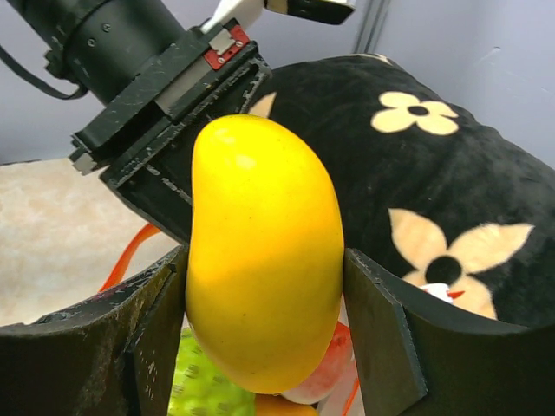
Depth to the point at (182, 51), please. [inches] 5.6 inches, roughly.
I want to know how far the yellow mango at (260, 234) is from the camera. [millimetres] Around 110 millimetres.
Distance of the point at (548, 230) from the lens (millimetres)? 313 millimetres, roughly.
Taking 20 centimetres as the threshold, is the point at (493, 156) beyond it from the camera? Yep
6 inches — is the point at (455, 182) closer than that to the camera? Nope
